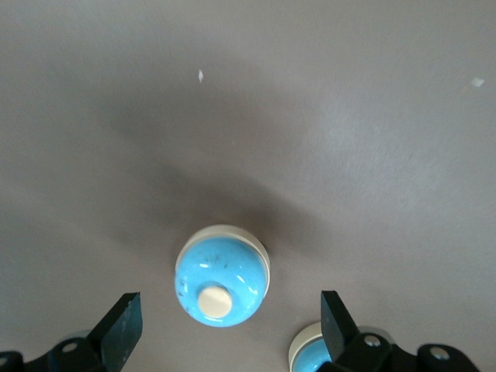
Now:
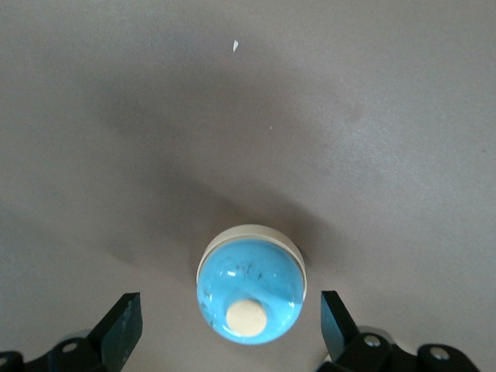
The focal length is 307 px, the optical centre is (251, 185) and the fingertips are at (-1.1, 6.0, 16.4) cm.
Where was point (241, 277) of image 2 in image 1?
[210, 268]
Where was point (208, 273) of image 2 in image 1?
[183, 266]
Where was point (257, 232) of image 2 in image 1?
[226, 231]
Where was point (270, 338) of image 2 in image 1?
[236, 319]
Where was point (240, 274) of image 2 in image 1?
[209, 265]
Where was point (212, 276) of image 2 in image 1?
[186, 269]
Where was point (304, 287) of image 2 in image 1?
[268, 277]
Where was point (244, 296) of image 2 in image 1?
[213, 284]
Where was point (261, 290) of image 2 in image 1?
[227, 278]
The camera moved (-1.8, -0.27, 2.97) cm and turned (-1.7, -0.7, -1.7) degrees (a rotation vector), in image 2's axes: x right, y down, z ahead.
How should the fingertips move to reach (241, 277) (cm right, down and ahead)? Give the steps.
Same point in image 1: (210, 268)
Lens distortion: small
Without the rotation = (210, 268) rotated by (1.7, 0.7, 1.7) degrees = (212, 257)
Disparity in x = 212 − 241 = -29 px
Pixels from centre = 212 − 251 = -39 px
Depth = (focal length × move right − pixels from centre × move ahead) / disparity = (307 × (-1.8) − (-39) × 2.97) / (-29) = (-552.6 − (-115.83)) / (-29) = -436.77 / (-29) = 15.1 cm
Right of the camera = (x − centre x) × depth / focal length = (241 − 251) × 15.1 / 307 = -0.5 cm
Down from the camera = (y − centre y) × depth / focal length = (277 − 185) × 15.1 / 307 = 4.5 cm
Offset = (right, down, depth) − fingertips = (-0.5, 4.5, 15.1) − (-1.1, 6.0, 16.4) = (0.6, -1.5, -1.3) cm
Between the fingers? maybe
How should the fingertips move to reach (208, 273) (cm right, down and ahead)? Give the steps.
Same point in image 1: (183, 266)
Lens distortion: small
Without the rotation = (183, 266) rotated by (1.7, 0.7, 1.7) degrees = (185, 254)
Disparity in x = 185 − 208 = -23 px
Pixels from centre = 185 − 251 = -66 px
Depth = (focal length × move right − pixels from centre × move ahead) / disparity = (307 × (-1.8) − (-66) × 2.97) / (-23) = (-552.6 − (-196.02)) / (-23) = -356.58 / (-23) = 15.5 cm
Right of the camera = (x − centre x) × depth / focal length = (208 − 251) × 15.5 / 307 = -2.2 cm
Down from the camera = (y − centre y) × depth / focal length = (273 − 185) × 15.5 / 307 = 4.4 cm
Offset = (right, down, depth) − fingertips = (-2.2, 4.4, 15.5) − (-1.1, 6.0, 16.4) = (-1.1, -1.6, -0.9) cm
Between the fingers? maybe
